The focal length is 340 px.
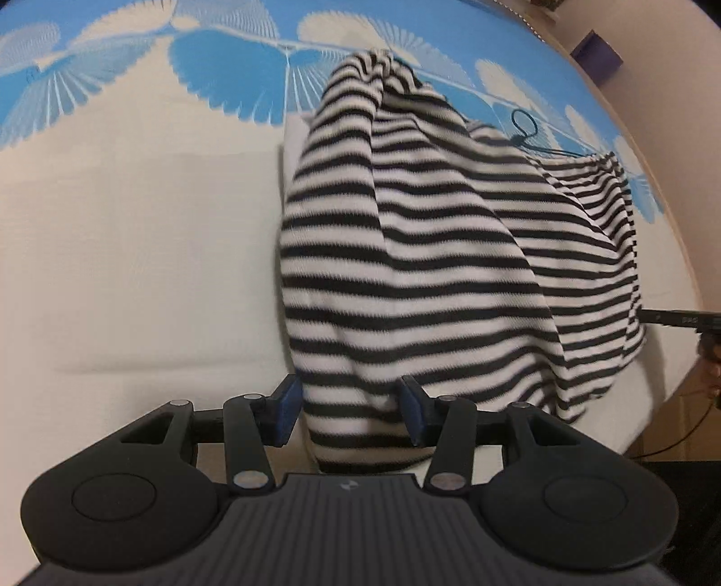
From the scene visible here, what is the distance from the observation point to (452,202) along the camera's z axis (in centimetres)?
20.7

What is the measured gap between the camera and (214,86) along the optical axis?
0.798 feet

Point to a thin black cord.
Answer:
(527,131)

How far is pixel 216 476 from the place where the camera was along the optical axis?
0.156m

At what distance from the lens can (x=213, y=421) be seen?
0.288 ft

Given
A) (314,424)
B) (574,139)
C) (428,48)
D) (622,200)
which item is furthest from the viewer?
(574,139)

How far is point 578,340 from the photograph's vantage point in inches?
9.39

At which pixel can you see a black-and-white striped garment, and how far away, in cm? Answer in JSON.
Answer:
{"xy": [428, 252], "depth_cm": 20.3}

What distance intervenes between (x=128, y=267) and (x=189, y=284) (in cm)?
4.4

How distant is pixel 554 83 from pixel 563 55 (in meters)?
0.537

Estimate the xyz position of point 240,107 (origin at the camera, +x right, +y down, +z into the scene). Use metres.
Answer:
(-0.097, -0.170, 0.246)

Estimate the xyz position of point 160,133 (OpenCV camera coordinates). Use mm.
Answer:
(-152, -134, 211)

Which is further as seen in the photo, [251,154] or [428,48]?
[428,48]

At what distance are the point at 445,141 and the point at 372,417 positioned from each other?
196mm

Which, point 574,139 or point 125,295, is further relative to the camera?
point 574,139

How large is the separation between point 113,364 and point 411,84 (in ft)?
0.901

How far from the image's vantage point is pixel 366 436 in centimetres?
16.9

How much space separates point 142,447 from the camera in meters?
0.062

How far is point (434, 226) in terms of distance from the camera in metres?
0.205

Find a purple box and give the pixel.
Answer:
[597, 54]
